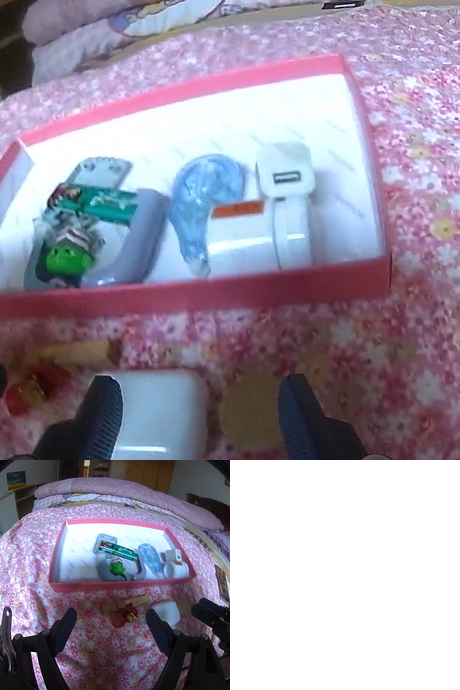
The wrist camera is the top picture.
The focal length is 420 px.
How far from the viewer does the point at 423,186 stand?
0.213m

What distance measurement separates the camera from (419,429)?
13.5 cm

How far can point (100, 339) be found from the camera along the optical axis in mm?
205

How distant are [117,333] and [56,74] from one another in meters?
0.859

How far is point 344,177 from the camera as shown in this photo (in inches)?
8.96

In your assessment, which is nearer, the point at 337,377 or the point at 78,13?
the point at 337,377

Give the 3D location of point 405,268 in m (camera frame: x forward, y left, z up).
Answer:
(0.184, -0.082, -0.016)

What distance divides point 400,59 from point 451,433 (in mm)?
339

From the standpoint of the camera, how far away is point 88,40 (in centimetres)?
82.3

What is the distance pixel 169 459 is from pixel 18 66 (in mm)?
1616

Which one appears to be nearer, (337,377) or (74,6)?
(337,377)

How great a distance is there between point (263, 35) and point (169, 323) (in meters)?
0.413

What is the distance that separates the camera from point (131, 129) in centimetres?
32.4

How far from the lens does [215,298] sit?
0.607ft

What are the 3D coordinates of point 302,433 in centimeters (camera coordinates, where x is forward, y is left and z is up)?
(8.7, -1.7, -4.6)

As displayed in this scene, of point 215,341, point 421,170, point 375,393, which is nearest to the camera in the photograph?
point 375,393

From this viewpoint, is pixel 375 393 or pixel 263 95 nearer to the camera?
pixel 375 393

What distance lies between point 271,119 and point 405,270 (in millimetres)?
148

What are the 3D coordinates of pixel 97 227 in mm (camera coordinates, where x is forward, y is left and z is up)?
(260, 84, 2)

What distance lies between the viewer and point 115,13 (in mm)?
794

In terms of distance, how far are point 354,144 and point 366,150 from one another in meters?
0.017

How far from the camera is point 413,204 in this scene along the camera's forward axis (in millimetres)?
207

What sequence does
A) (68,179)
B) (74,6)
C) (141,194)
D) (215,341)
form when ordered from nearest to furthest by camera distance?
(215,341)
(141,194)
(68,179)
(74,6)
